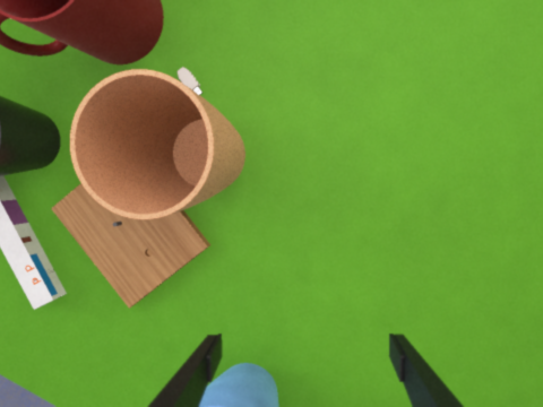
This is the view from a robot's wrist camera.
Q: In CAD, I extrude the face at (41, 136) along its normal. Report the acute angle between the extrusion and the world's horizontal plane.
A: 9 degrees
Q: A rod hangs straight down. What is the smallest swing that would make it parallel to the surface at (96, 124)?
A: 2 degrees
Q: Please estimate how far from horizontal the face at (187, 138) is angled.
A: 0 degrees
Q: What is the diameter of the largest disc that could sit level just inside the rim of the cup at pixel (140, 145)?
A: 9.0 cm
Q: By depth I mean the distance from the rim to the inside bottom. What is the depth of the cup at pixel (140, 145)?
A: 13.1 cm
